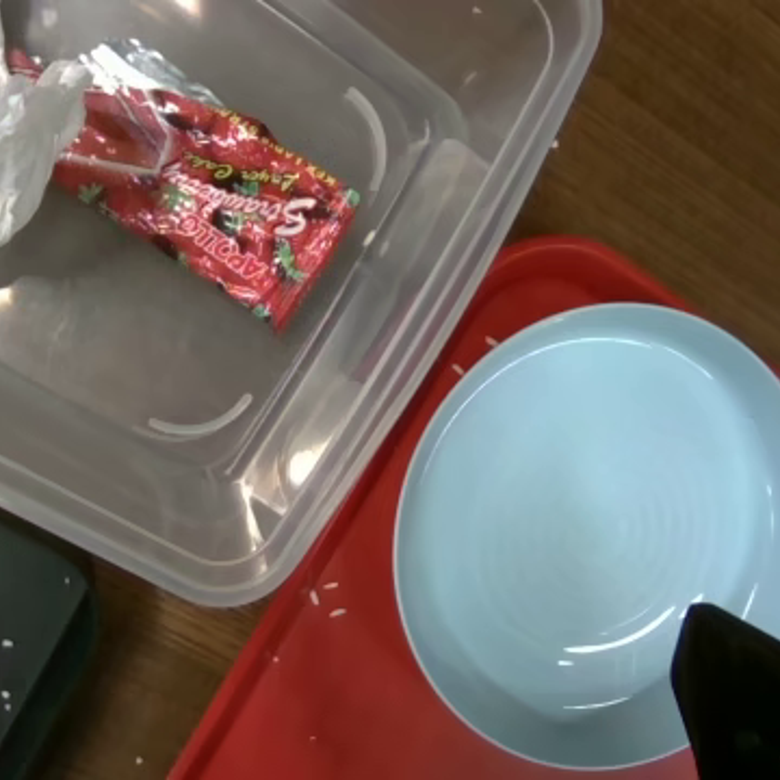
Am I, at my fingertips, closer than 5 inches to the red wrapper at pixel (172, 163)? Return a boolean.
False
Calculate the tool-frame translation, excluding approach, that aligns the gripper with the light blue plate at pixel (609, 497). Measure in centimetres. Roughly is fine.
Right 11 centimetres, down 10 centimetres.
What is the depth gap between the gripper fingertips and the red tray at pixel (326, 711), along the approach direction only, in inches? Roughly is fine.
5 inches.
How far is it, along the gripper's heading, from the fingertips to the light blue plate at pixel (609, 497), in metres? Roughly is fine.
0.17 metres.
